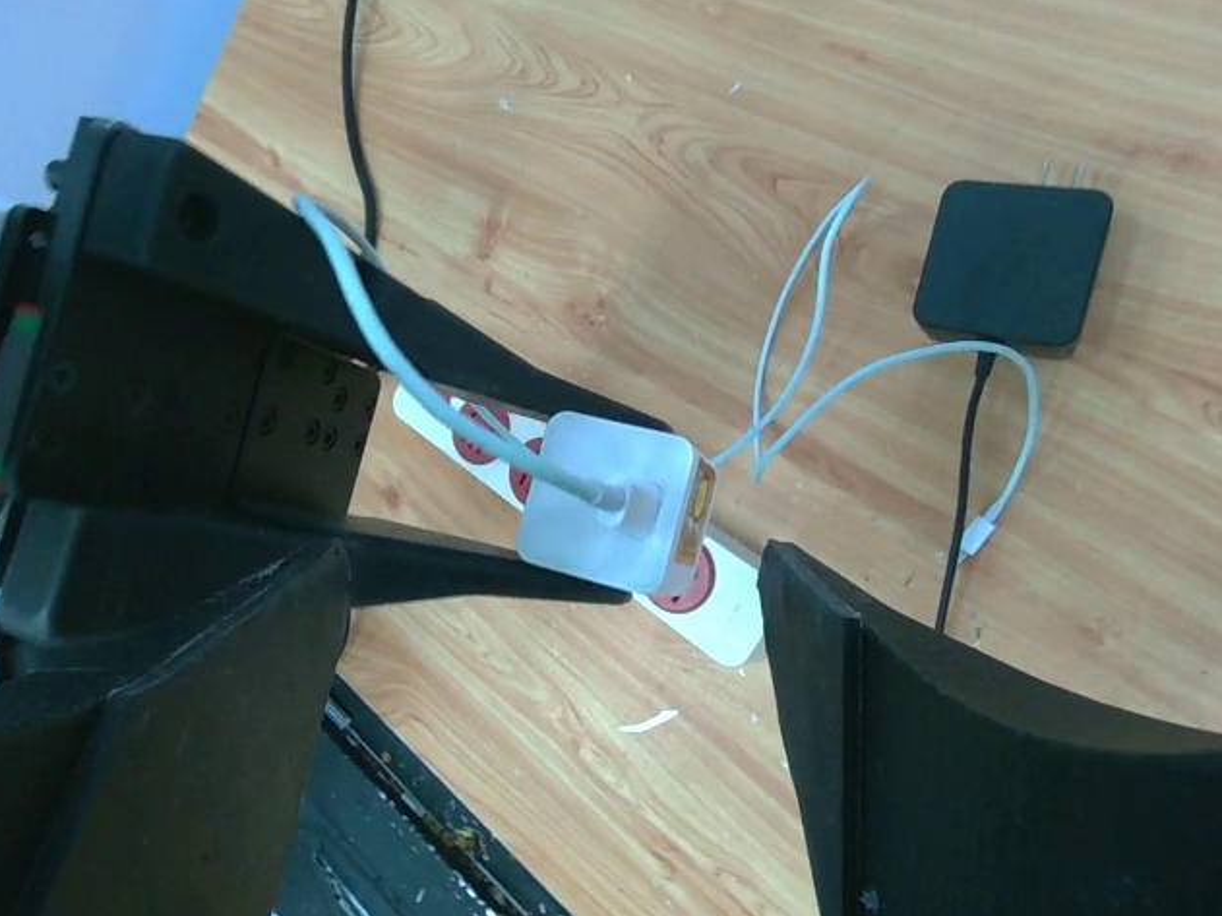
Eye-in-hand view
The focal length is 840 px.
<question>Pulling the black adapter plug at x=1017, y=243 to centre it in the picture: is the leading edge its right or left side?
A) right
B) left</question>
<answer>B</answer>
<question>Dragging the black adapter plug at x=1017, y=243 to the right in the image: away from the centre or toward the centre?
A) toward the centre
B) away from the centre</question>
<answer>B</answer>
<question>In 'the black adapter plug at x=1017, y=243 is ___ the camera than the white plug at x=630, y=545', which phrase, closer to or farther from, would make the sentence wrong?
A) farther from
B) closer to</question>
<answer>B</answer>
